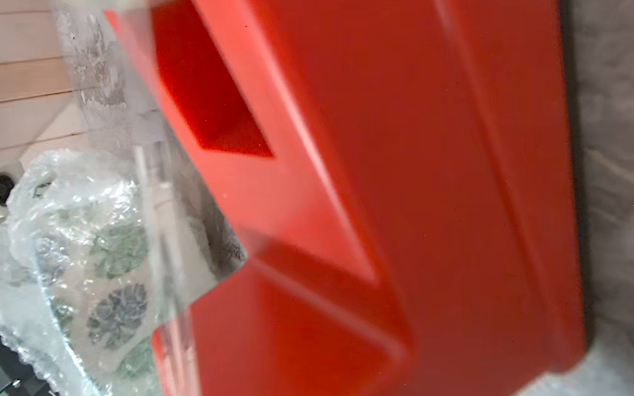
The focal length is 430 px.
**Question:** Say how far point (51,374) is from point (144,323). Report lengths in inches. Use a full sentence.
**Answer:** The distance separating point (51,374) and point (144,323) is roughly 1.7 inches.

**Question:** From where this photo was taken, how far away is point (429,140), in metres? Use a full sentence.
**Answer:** Point (429,140) is at a depth of 0.060 metres.

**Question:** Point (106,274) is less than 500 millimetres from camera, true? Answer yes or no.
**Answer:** yes

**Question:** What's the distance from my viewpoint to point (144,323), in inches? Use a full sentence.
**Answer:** From the viewpoint of this photo, point (144,323) is 8.2 inches away.

